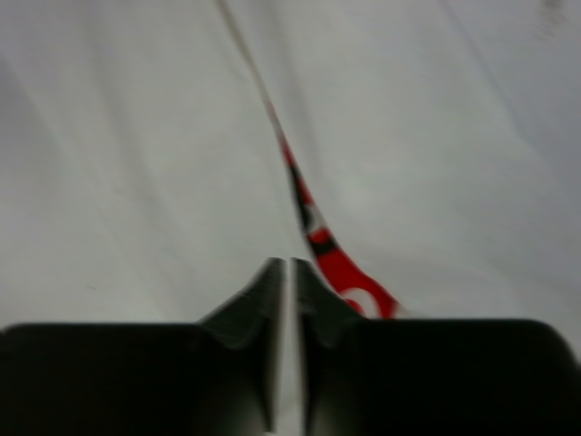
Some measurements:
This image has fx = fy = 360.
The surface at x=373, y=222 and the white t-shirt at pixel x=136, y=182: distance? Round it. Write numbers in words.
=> Fifteen centimetres.
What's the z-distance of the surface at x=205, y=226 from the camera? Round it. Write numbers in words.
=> Twenty-two centimetres.
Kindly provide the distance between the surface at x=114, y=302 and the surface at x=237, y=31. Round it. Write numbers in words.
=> Nineteen centimetres.
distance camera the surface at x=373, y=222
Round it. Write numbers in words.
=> Twenty-one centimetres.
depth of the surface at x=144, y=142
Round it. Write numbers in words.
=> Twenty-two centimetres.
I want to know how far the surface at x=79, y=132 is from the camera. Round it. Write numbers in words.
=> Twenty-two centimetres.
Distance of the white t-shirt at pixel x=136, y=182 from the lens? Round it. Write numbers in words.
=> Twenty-two centimetres.
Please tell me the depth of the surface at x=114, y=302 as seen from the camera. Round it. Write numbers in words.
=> Twenty-four centimetres.
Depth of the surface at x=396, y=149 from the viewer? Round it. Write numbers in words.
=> Twenty centimetres.
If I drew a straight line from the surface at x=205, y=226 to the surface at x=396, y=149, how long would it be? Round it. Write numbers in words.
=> Twelve centimetres.
